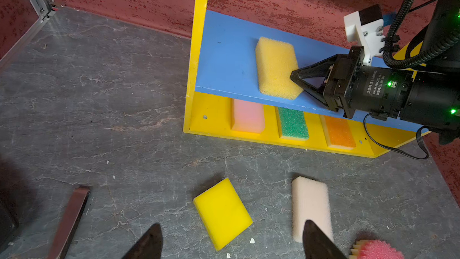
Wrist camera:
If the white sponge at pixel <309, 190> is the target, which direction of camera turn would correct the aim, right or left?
right
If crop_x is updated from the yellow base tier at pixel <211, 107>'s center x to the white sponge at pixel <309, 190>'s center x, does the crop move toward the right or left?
right
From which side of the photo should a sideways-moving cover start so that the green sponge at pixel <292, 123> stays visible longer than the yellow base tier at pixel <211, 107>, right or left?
left
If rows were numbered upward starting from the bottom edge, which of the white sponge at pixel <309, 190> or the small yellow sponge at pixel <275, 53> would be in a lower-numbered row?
the white sponge
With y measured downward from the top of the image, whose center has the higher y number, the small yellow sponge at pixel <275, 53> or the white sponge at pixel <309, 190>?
the white sponge
